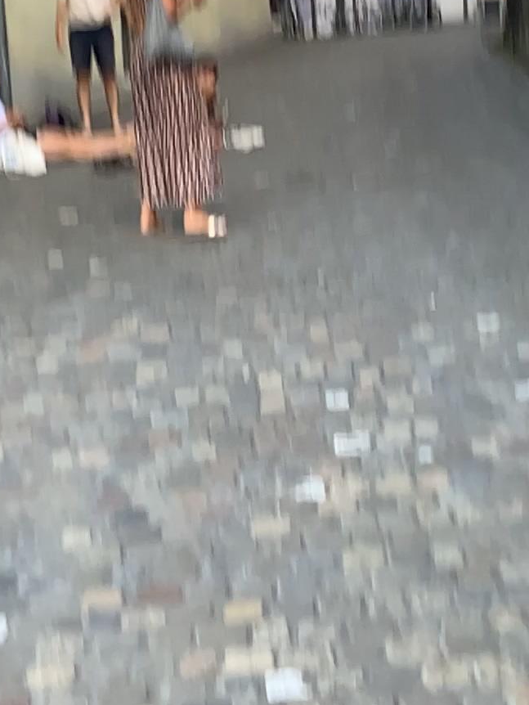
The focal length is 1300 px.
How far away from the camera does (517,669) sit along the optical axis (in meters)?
2.51

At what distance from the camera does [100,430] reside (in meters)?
3.77

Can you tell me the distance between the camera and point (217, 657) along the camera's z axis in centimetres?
261

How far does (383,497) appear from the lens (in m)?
3.28

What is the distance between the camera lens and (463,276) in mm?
4937

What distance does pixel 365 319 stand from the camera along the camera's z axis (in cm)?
451

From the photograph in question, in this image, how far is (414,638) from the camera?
2.65 m
